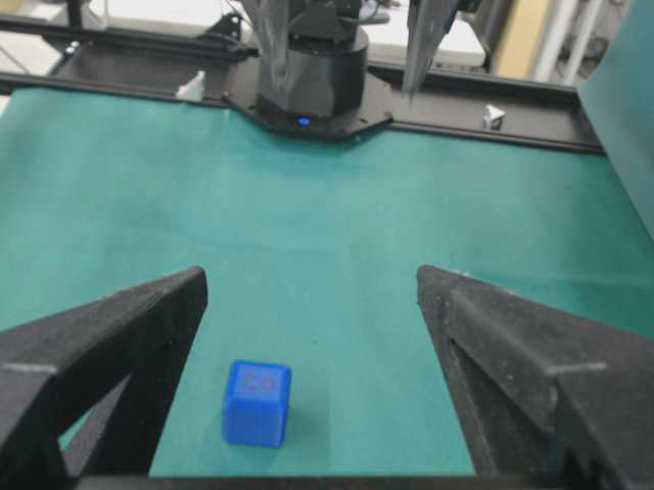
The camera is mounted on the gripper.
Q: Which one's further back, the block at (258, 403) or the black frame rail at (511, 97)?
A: It's the black frame rail.
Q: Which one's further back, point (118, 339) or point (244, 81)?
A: It's point (244, 81).
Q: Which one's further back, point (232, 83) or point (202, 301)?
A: It's point (232, 83).
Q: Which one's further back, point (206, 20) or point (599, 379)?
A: It's point (206, 20).
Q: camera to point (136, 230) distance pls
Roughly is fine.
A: It's 57 cm away.
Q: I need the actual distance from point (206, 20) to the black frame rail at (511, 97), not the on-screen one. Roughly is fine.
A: Close to 45 cm.
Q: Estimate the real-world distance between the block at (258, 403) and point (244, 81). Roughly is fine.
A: 47 cm
